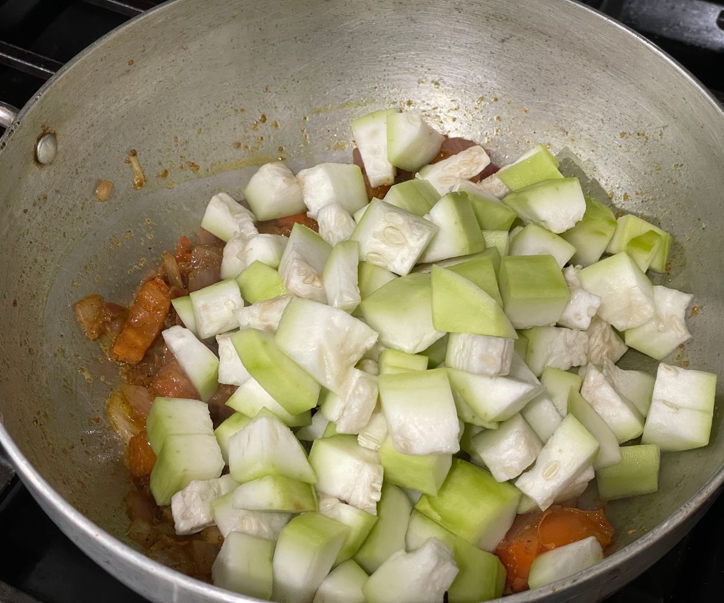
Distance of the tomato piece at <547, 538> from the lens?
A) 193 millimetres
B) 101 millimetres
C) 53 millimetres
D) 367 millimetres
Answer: D
